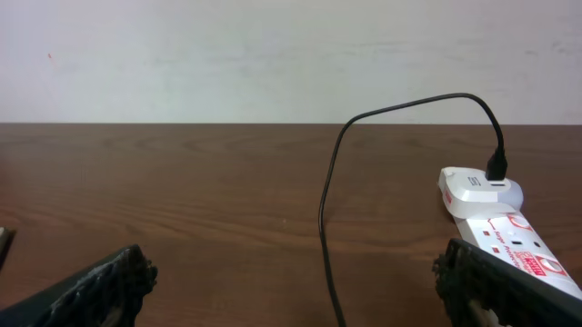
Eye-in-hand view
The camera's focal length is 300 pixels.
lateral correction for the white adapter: 19.8 centimetres to the right.
